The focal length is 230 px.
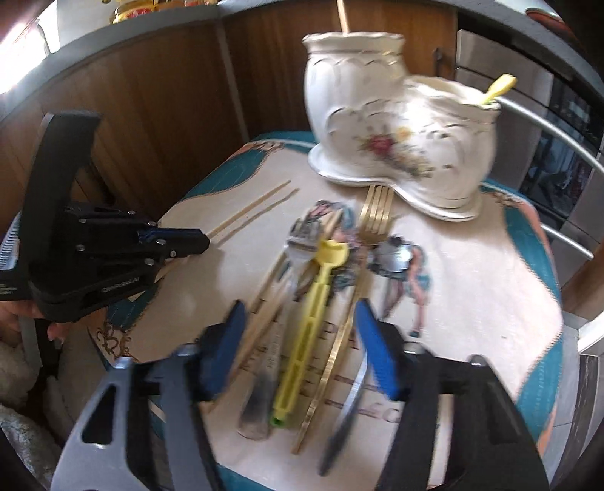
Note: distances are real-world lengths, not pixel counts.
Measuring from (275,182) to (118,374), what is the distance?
0.750ft

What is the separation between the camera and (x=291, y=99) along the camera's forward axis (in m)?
0.429

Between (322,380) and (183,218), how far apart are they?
0.207 meters

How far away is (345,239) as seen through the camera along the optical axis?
0.618 ft

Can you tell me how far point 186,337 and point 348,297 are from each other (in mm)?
121

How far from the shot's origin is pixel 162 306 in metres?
0.164

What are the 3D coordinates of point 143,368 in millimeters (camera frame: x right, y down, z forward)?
(-58, 45, 63)

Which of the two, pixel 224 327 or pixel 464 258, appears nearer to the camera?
pixel 224 327

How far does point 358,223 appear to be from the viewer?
19.6cm

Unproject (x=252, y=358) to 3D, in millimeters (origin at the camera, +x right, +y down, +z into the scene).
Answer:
(-30, 71, 134)

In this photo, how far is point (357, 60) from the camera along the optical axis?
12.1 cm

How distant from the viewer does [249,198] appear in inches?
9.29

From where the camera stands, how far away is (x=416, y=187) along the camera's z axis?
0.564 ft

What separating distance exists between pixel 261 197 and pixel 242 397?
0.185 metres

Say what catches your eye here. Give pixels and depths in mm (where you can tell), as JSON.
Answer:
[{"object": "holder", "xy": [377, 125], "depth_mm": 152}, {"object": "yellow plastic utensil", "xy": [310, 324], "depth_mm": 141}, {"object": "silver fork", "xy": [302, 246], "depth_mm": 168}, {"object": "stick", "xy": [342, 14]}, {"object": "chopsticks", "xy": [247, 210], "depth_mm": 224}, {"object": "gold fork", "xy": [375, 211], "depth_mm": 201}]

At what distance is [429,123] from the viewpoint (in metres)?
0.124

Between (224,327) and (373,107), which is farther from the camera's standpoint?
(373,107)

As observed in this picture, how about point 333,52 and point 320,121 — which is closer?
point 333,52
